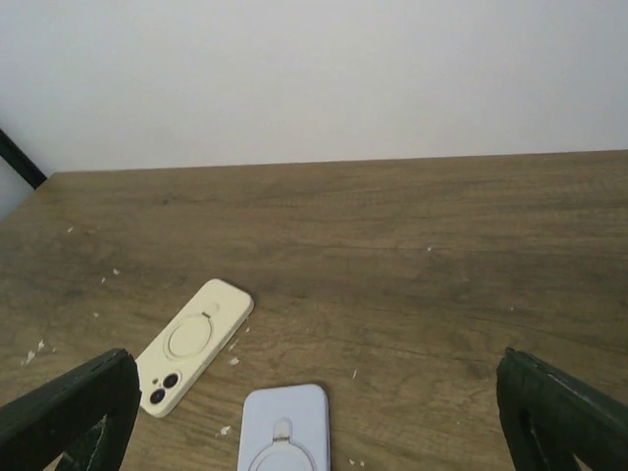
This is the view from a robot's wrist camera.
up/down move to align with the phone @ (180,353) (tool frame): down by 21 cm
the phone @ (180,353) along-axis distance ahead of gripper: 24 cm
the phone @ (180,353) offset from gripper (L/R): left by 14 cm
